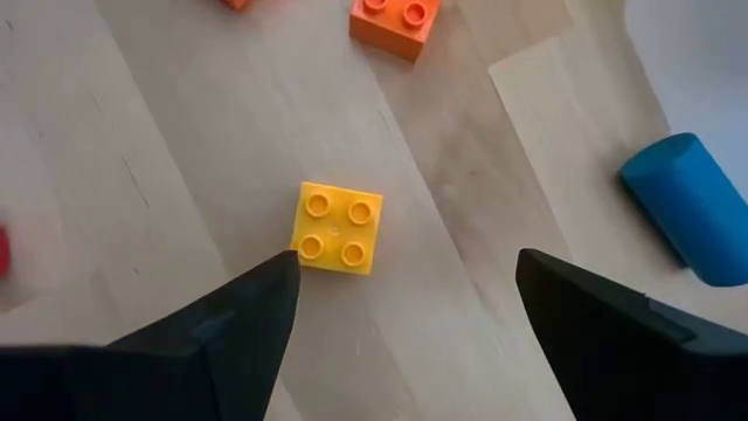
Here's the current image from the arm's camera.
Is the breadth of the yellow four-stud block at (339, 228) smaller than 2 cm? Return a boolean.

False

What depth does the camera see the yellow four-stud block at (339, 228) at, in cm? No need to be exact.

15 cm.

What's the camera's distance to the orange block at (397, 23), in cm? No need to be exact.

15 cm.

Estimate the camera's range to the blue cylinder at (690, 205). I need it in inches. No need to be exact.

6 in.

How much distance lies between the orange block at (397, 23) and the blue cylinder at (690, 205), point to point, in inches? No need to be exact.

5 in.

